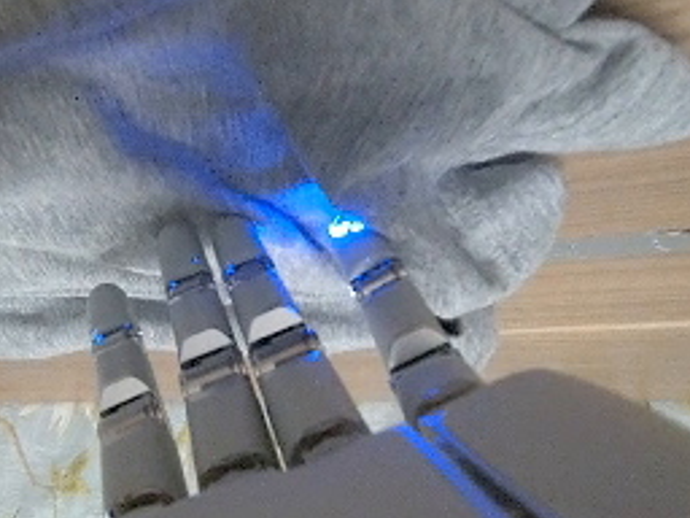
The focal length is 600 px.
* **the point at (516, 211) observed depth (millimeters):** 165
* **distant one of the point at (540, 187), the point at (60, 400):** point at (60, 400)
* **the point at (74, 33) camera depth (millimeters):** 118
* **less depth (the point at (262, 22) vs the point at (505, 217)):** point at (262, 22)
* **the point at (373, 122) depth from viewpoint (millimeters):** 144
